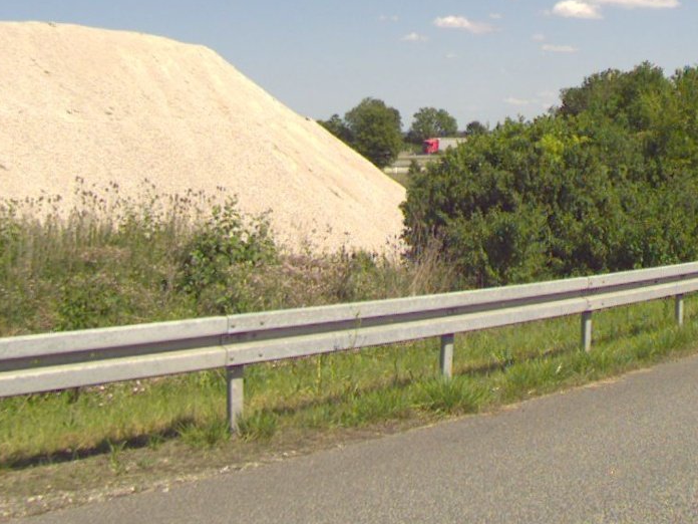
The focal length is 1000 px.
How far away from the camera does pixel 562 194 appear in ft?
68.7

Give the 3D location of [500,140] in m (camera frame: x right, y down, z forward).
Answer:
(4.15, -3.22, 26.82)

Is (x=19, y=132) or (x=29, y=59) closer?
(x=19, y=132)

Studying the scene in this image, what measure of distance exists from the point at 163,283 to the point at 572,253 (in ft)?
25.0

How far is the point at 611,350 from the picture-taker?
29.9ft

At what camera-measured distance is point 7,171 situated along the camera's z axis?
29.9 metres

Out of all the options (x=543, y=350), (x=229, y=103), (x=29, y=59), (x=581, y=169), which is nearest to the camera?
(x=543, y=350)

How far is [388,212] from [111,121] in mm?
10434

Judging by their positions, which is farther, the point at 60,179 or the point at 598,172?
the point at 60,179

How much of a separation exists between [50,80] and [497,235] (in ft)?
74.1

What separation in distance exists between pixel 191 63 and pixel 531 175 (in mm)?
21382

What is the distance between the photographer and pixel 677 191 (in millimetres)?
18655

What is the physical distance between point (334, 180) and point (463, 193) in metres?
15.1

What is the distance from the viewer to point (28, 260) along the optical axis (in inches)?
617

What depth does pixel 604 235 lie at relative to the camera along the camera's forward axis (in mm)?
18140

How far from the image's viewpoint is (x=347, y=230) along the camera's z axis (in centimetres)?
3463

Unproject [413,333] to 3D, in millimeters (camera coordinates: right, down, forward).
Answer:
(484, 495, 7346)

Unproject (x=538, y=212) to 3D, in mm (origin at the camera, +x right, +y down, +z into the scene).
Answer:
(3465, -880, 18001)

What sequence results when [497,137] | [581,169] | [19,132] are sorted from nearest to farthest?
[581,169] → [497,137] → [19,132]

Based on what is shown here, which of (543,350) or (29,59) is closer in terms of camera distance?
(543,350)

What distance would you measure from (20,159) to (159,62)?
963 centimetres

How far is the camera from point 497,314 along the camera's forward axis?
800cm

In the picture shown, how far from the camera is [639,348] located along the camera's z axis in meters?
9.16
